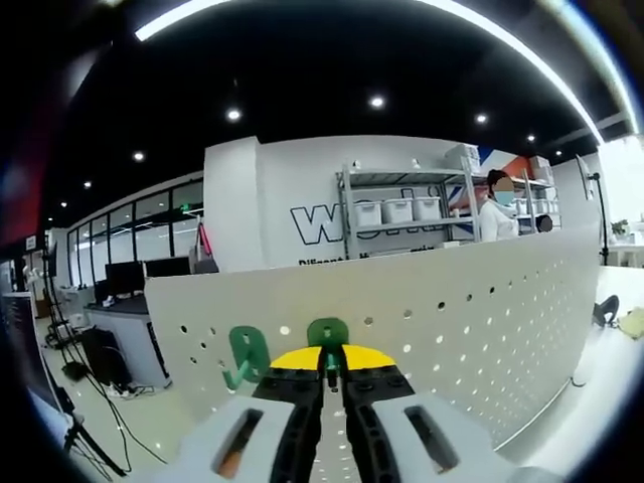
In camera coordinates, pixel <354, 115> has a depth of 2.562 m.
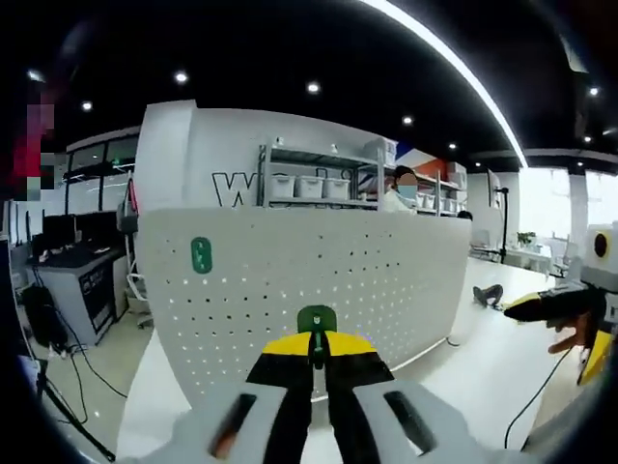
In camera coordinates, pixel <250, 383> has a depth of 0.055 m.
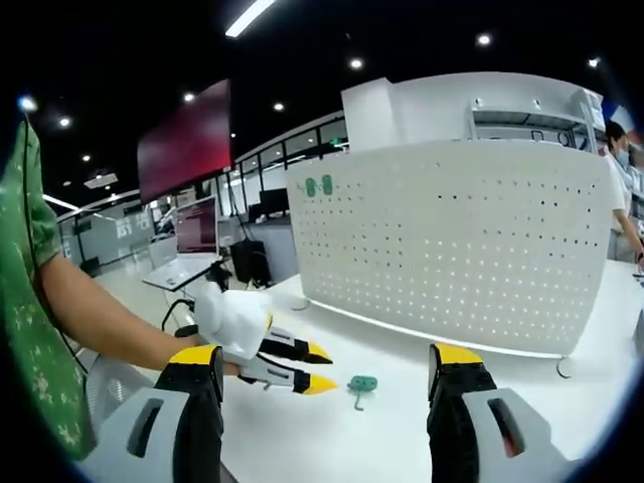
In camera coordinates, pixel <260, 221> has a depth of 2.845 m.
